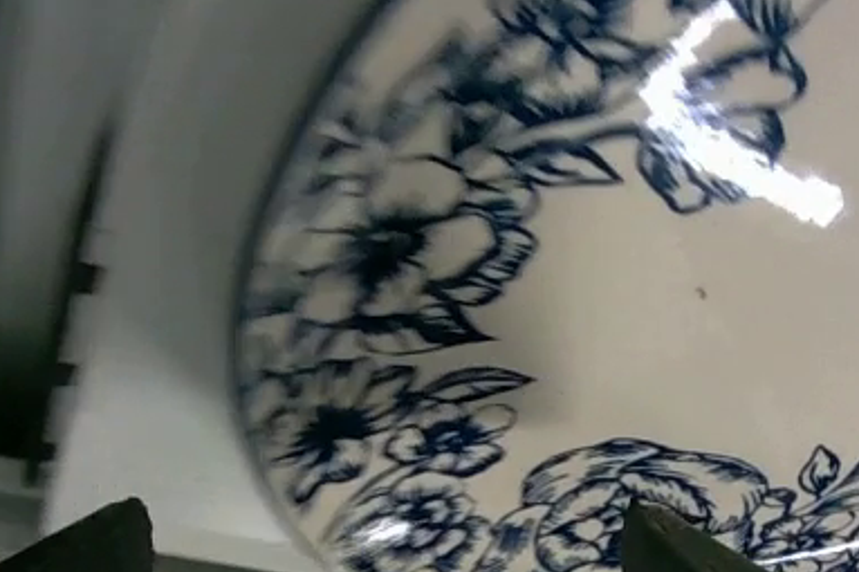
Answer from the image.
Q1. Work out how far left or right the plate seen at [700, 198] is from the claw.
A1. right 4.8 centimetres

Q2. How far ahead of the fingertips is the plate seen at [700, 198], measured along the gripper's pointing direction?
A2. roughly 2.4 centimetres

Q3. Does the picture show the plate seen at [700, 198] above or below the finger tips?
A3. above

